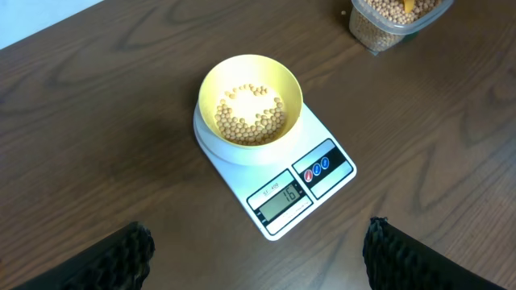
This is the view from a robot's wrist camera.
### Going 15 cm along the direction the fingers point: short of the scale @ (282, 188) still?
yes

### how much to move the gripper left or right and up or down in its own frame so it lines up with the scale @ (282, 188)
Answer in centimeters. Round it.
3 right and 12 down

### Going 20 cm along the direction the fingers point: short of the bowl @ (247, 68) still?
yes

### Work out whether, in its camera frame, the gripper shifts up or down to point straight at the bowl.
up

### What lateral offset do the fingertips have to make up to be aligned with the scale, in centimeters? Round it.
3 right

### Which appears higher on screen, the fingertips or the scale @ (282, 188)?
the scale @ (282, 188)

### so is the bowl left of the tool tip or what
yes

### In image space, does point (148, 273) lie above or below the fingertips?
below

